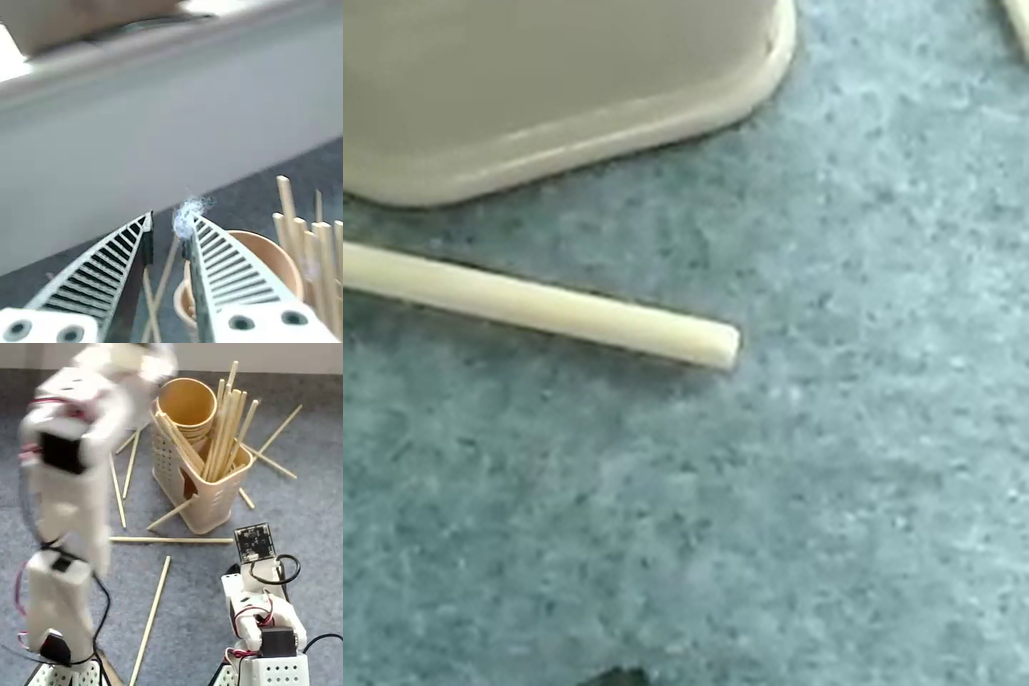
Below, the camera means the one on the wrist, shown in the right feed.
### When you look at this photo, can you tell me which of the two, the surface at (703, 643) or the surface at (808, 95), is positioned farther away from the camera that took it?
The surface at (808, 95)

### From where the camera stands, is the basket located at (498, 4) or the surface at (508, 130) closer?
The basket located at (498, 4)

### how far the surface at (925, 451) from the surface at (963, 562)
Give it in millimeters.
16 mm

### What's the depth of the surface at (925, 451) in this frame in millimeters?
174 mm

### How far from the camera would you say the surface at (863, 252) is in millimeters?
184 mm

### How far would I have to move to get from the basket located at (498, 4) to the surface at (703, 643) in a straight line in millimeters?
78 mm

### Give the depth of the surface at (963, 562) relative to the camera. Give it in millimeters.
169 mm

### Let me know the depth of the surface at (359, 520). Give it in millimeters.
163 mm

